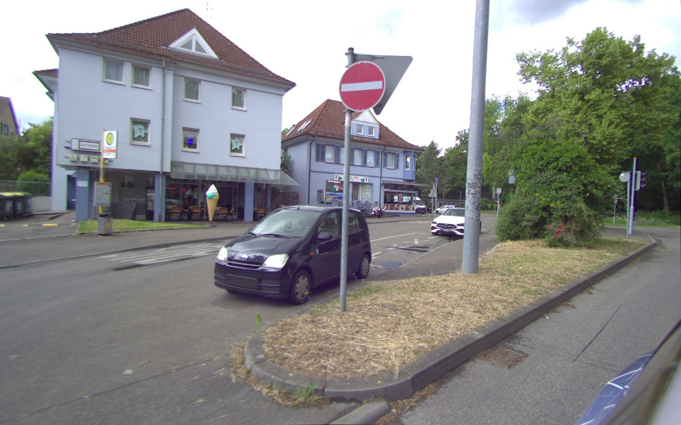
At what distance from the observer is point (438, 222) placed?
17912 mm

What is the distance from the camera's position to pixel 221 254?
558cm

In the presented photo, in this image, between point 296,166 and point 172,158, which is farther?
point 296,166

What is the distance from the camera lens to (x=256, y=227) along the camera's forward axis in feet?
20.5

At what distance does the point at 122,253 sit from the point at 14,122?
164 ft

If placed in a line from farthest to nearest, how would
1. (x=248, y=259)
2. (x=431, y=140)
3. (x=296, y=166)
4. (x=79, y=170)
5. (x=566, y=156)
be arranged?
1. (x=431, y=140)
2. (x=296, y=166)
3. (x=79, y=170)
4. (x=566, y=156)
5. (x=248, y=259)

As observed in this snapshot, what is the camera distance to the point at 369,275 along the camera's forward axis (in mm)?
36607

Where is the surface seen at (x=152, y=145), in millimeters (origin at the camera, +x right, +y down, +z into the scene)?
(-10028, -3318, 19217)

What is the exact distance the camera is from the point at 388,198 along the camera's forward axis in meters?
43.4

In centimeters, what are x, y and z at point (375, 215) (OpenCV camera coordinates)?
(369, 65, 3278)

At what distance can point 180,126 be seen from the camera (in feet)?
67.6

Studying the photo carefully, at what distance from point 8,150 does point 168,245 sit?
3800 cm

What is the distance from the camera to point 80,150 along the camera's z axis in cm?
1767

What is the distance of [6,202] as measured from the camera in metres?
17.9

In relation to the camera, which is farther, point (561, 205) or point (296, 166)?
point (296, 166)

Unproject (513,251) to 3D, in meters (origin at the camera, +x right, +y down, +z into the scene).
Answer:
(5.15, 1.19, 10.22)

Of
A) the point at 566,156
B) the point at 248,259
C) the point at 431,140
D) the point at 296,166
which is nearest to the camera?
the point at 248,259

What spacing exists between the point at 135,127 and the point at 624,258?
2159 centimetres

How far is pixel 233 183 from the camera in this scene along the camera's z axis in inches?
996

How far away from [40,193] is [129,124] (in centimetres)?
1473

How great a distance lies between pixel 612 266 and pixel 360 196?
28.1m

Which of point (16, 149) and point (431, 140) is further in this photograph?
point (431, 140)

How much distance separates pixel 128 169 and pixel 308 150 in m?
16.1
